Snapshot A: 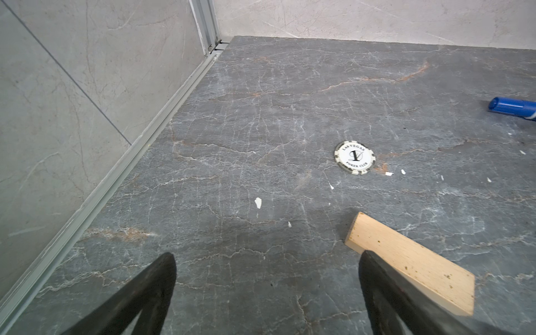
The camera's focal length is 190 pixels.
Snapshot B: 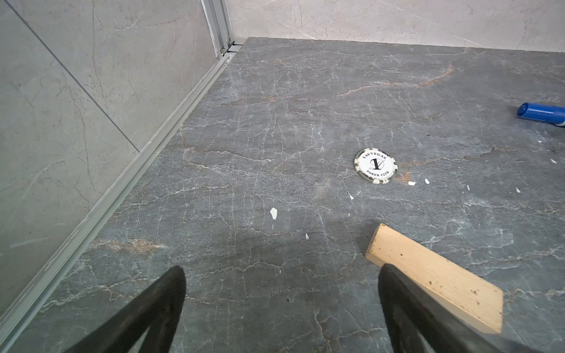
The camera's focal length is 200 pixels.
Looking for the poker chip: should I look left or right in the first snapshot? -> Right
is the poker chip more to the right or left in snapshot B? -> Right
